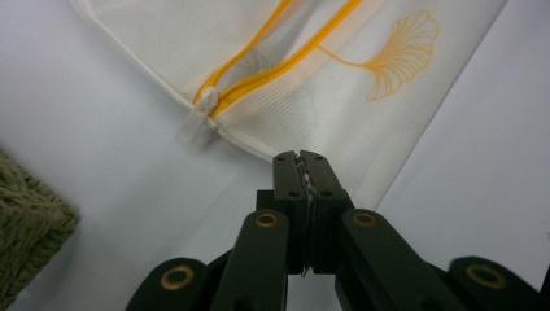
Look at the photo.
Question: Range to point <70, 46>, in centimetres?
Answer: about 15.5 cm

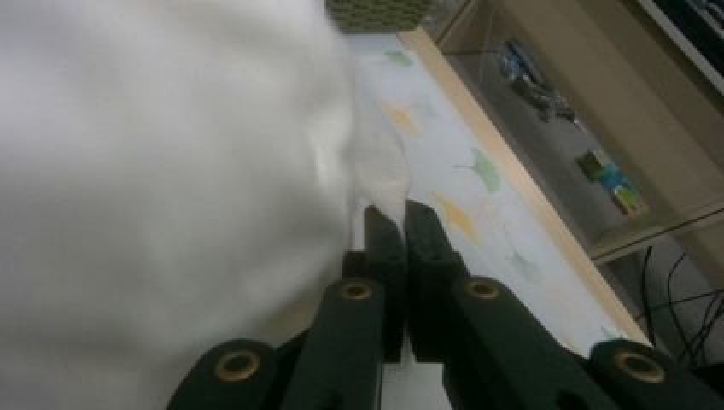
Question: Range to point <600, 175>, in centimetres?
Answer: about 231.0 cm

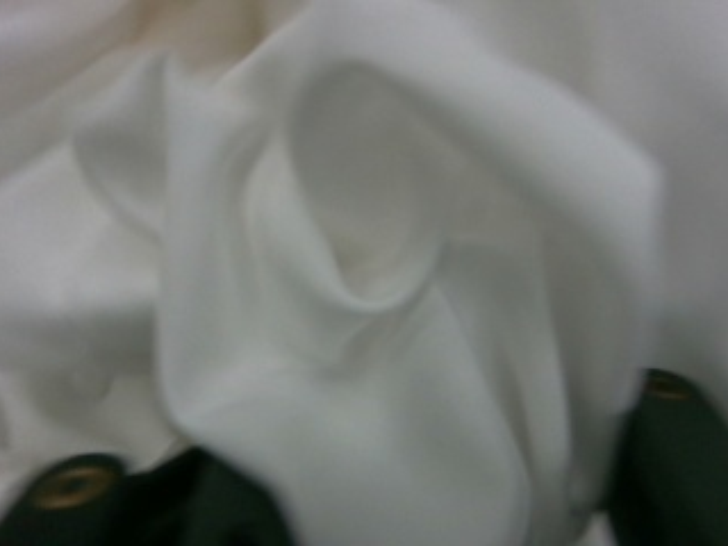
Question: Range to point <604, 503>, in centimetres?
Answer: about 7.4 cm

